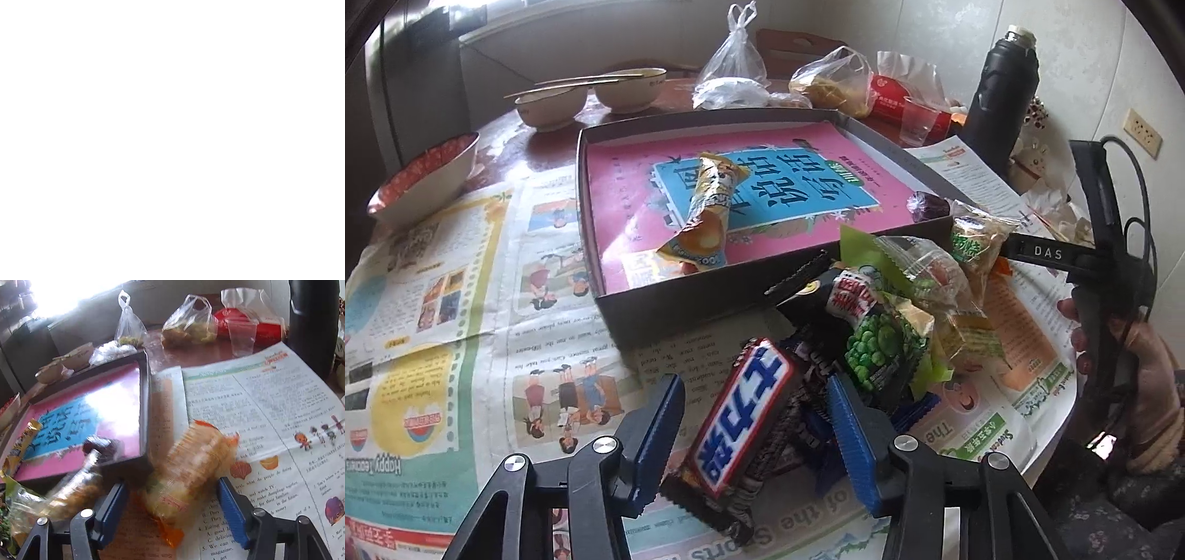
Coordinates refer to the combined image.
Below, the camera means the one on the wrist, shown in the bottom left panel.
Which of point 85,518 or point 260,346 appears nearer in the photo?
point 85,518

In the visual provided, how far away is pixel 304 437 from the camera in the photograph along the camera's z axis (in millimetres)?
135

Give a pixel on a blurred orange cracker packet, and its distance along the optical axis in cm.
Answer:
(188, 469), 11.0 cm

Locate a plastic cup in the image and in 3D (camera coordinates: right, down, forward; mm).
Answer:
(241, 336), at (130, -165, 268)

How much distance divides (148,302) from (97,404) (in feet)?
3.850

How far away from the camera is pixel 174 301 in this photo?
1.019 metres

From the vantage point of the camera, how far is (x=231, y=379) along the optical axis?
0.230m

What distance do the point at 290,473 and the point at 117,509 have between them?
143 mm

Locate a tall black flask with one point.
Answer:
[312, 303]

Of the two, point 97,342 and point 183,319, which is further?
point 97,342

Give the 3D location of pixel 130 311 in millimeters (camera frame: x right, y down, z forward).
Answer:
(-120, -323, 396)

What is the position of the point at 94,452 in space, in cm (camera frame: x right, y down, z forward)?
(-6.2, 2.5, 11.8)

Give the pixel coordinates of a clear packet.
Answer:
[79,488]

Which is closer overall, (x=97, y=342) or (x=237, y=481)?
(x=237, y=481)

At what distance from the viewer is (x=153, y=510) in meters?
0.097

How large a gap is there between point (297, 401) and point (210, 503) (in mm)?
173

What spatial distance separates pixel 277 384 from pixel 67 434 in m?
0.306

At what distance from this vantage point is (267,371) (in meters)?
0.224

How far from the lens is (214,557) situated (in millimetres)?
80

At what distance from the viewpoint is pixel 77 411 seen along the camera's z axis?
0.741 feet

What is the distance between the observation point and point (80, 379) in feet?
0.939
